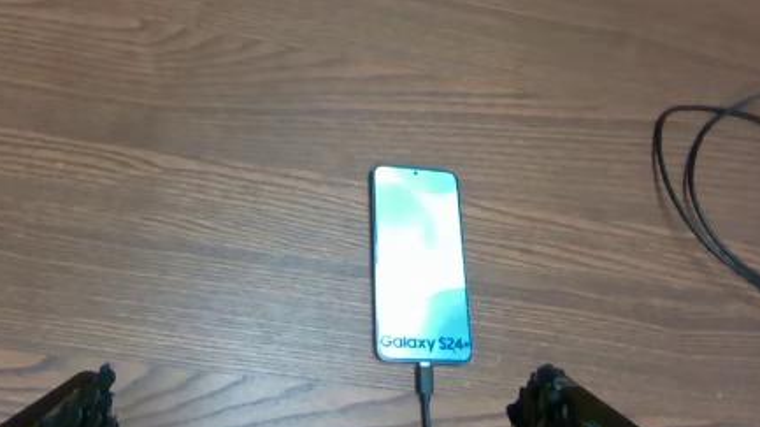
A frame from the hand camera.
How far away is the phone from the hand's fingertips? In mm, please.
~364 mm
